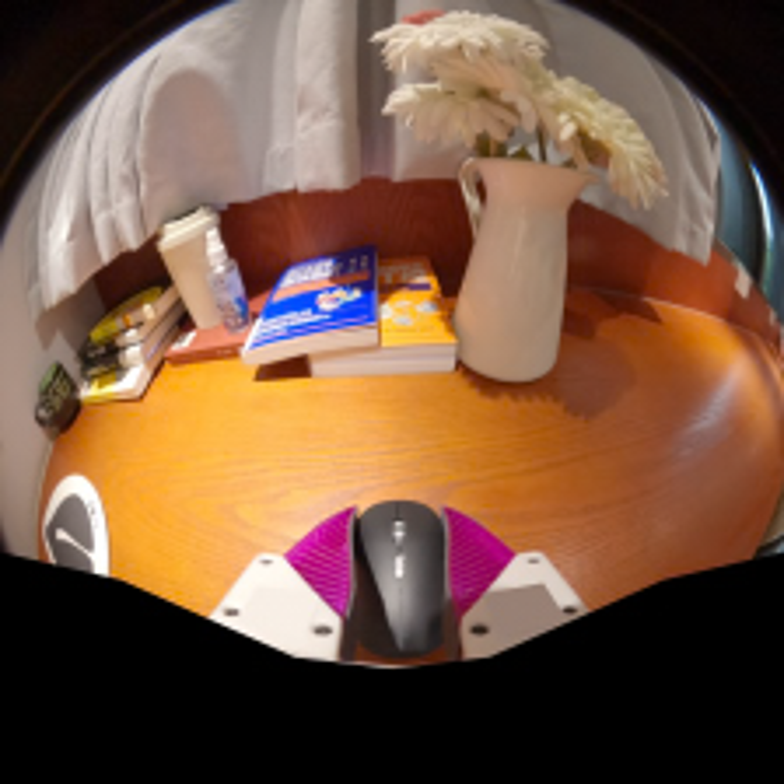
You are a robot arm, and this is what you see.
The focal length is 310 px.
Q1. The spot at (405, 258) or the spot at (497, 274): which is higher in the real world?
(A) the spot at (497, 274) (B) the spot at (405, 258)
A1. (A)

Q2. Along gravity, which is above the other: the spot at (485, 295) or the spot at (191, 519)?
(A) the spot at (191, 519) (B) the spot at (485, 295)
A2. (B)

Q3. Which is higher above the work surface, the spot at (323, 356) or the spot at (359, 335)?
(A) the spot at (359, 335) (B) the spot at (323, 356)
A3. (A)

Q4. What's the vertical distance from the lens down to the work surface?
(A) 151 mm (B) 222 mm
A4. (B)

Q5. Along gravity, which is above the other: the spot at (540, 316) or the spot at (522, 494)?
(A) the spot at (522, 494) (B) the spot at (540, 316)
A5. (B)

